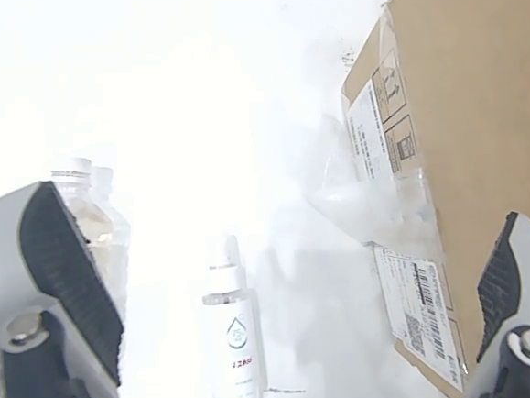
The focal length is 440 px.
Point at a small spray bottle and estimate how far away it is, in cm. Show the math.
Location: (232, 341)
Endpoints: (202, 330), (259, 323)
Apparent size = √((259 − 202)² + (330 − 323)²) = 57 px
Real size ≈ 4.4 cm
Distance = focal length × real size ÷ apparent size = 440 × 4.4 ÷ 57 = 34.0 cm
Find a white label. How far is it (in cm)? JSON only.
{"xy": [411, 283], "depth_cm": 28.8}
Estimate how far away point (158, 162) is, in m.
0.378
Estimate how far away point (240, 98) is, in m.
0.387
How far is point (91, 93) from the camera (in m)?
0.378
